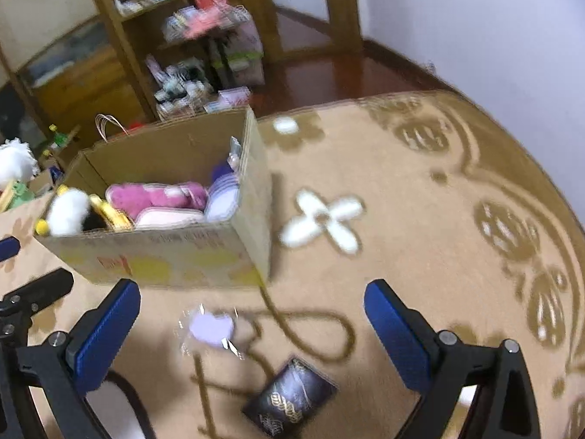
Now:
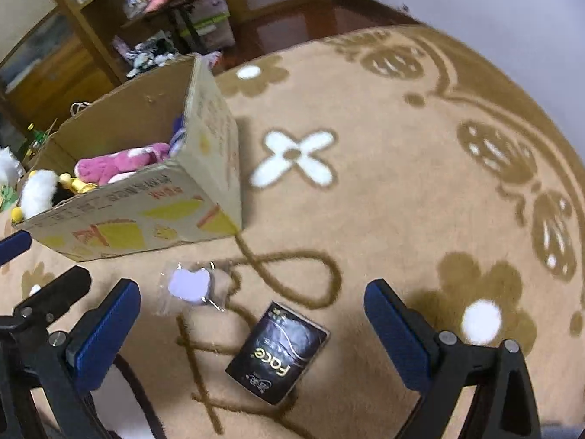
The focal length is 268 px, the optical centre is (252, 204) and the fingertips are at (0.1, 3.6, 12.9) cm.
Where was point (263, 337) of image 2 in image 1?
[280, 384]
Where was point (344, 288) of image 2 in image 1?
[357, 349]
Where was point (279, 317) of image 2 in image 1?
[297, 369]
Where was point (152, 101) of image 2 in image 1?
[194, 143]
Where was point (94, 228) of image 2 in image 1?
[123, 259]
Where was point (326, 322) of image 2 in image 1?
[337, 378]
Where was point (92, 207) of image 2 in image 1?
[129, 243]
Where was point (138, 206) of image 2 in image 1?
[177, 250]
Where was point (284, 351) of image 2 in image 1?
[299, 399]
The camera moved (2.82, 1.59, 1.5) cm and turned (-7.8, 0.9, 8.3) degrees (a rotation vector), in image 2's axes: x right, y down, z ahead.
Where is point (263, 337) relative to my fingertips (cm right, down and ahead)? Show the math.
Match in image 1: (280, 384)
Lens distortion: too large to triangulate
Depth ≈ 16.3 cm
Right of the camera ≈ 0.7 cm
Down from the camera ≈ 8.9 cm
Offset = (right, down, depth) − fingertips = (0.7, 8.9, 16.3) − (0.1, 3.6, 12.9) = (0.6, 5.3, 3.4) cm
Between the fingers? no
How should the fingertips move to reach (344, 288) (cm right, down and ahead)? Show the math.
Match in image 1: (357, 349)
Lens distortion: too large to triangulate
Depth ≈ 17.9 cm
Right of the camera ≈ 6.6 cm
Down from the camera ≈ 6.1 cm
Offset = (right, down, depth) − fingertips = (6.6, 6.1, 17.9) − (0.1, 3.6, 12.9) = (6.5, 2.5, 5.0) cm
Between the fingers? no
